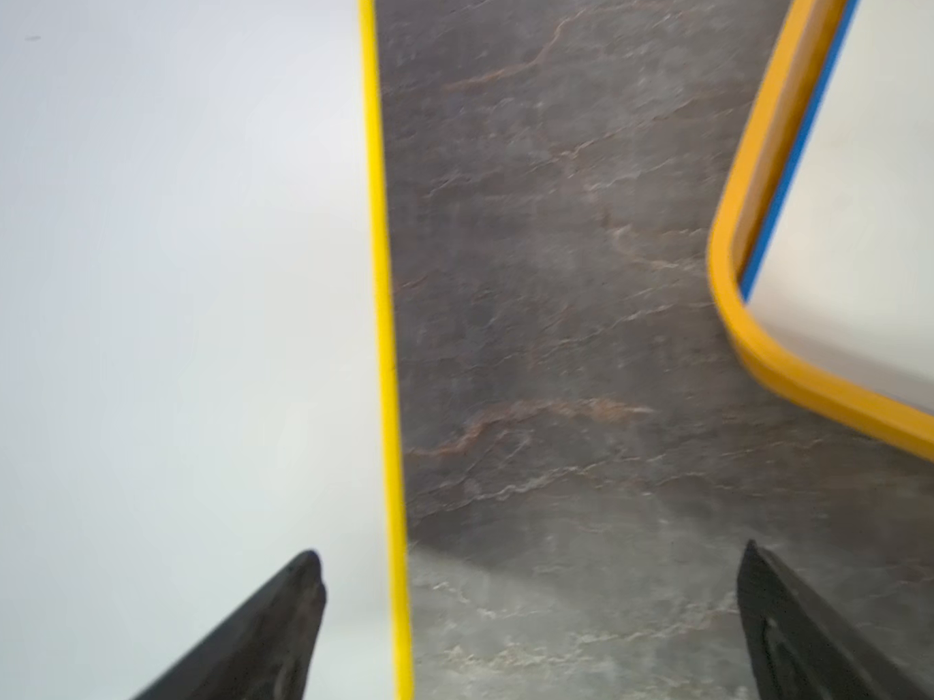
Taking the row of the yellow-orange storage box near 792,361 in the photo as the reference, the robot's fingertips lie below it.
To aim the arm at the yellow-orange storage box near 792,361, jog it 9.2 centimeters to the right and 0.3 centimeters up.
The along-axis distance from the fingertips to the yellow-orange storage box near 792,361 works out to 7.8 centimeters.
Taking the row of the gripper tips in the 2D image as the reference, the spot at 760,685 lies below it.
